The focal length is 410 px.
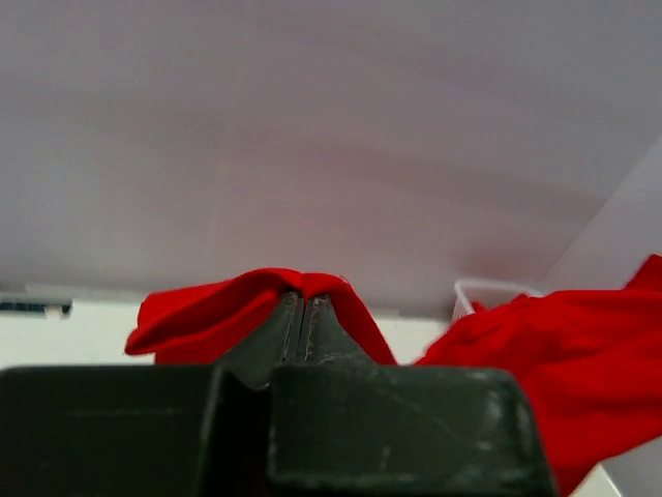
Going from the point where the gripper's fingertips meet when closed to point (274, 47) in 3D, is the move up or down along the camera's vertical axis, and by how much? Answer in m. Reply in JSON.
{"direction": "up", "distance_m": 0.304}

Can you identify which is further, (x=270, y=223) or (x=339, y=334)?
(x=270, y=223)

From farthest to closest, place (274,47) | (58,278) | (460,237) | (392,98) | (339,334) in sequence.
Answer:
(460,237) → (58,278) → (392,98) → (274,47) → (339,334)

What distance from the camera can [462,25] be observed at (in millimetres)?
594

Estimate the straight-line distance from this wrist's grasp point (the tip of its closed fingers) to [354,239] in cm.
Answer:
67.4

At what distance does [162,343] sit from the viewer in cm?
16.8

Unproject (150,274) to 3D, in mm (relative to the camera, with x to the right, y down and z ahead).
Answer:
(-330, 43, 773)

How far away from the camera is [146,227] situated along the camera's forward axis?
2.318ft

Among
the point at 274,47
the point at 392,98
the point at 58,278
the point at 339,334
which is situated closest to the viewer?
the point at 339,334

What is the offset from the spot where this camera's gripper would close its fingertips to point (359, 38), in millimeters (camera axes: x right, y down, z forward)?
(57, -323, 430)

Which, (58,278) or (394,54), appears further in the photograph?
(58,278)

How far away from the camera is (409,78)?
0.63 metres

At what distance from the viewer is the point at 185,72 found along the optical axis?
0.56 meters

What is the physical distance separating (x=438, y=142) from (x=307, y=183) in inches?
9.48

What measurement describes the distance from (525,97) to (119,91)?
64.8 cm

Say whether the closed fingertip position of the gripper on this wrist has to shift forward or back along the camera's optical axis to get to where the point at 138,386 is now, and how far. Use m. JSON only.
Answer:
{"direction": "back", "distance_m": 0.116}

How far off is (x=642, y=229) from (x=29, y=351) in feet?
3.79

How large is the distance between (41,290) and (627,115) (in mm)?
1136

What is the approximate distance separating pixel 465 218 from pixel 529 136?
0.638 feet

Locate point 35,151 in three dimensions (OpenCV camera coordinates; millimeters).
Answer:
(-422, -148, 589)

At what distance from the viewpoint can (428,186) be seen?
0.77 meters

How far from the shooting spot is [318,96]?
0.62m

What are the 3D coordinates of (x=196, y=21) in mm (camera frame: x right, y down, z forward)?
(-166, -302, 526)

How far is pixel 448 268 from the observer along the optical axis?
3.055ft

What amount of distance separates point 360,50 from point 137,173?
1.289ft

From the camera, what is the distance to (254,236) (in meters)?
0.77

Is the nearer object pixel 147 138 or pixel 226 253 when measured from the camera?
pixel 147 138
